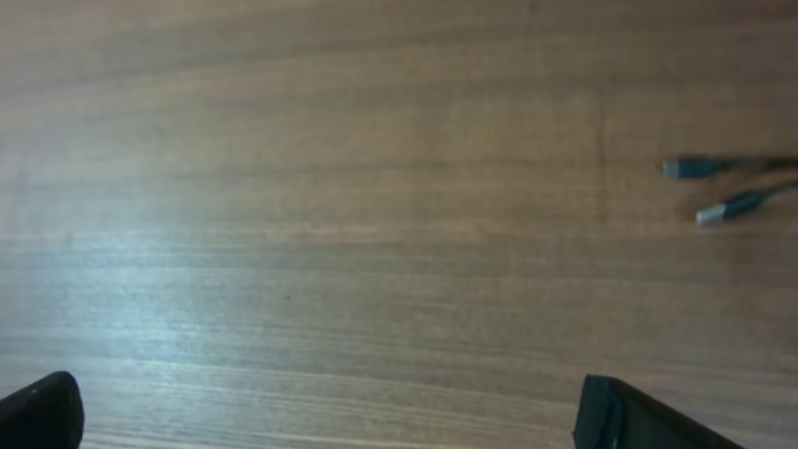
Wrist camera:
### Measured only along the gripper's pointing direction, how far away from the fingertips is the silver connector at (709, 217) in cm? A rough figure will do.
19 centimeters.

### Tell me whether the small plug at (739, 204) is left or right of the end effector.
Right.

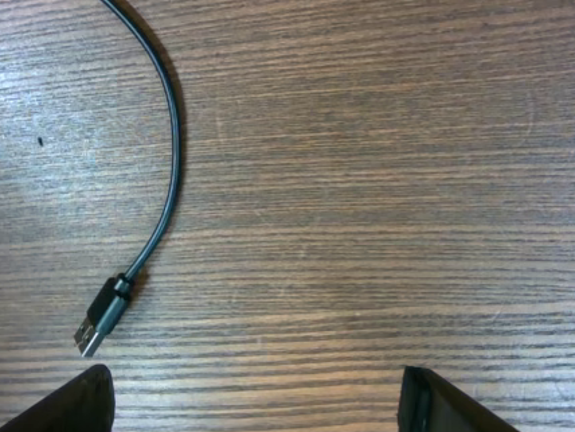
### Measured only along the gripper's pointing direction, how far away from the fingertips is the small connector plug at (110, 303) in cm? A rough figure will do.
7 centimeters.

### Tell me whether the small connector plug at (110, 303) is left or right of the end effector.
Left.

